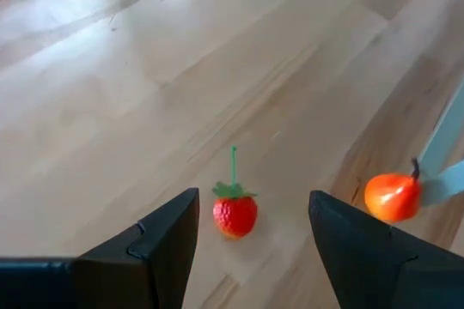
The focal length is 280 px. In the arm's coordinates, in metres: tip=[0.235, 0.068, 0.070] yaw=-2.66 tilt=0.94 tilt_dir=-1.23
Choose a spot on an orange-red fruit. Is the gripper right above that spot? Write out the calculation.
Orange-red fruit: at (392, 196)
Where the gripper would land: (225, 248)
Error right in the picture ≈ 0.097 m
Error up in the picture ≈ 0.028 m
Picture right, in the arm's axes = (cos(yaw), sin(yaw)) = (cos(-2.66), sin(-2.66)) = (-0.886, -0.463)
Picture up, in the arm's axes = (-sin(yaw), cos(yaw)) = (0.463, -0.886)
Move = error right · picture right + error up · picture up = 0.097 · (-0.886, -0.463) + 0.028 · (0.463, -0.886) = (-0.073, -0.070) m
Goal = tip + move = (0.235, 0.068) + (-0.073, -0.070) = (0.162, -0.002) m
Length of the move = √((-0.073)² + (-0.070)²) = 0.101 m
Lined up (within 0.02 m)? 0.101 ≥ 0.02, so no
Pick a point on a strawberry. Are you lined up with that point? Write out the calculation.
Strawberry: at (234, 213)
Where the gripper would land: (225, 248)
Error right in the picture ≈ 0.003 m
Error up in the picture ≈ 0.016 m
Picture right, in the arm's axes = (cos(yaw), sin(yaw)) = (cos(-2.66), sin(-2.66)) = (-0.886, -0.463)
Picture up, in the arm's axes = (-sin(yaw), cos(yaw)) = (0.463, -0.886)
Move = error right · picture right + error up · picture up = 0.003 · (-0.886, -0.463) + 0.016 · (0.463, -0.886) = (0.005, -0.016) m
Goal = tip + move = (0.235, 0.068) + (0.005, -0.016) = (0.240, 0.052) m
Length of the move = √(0.005² + (-0.016)²) = 0.017 m
Lined up (within 0.02 m)? 0.017 < 0.02, so yes
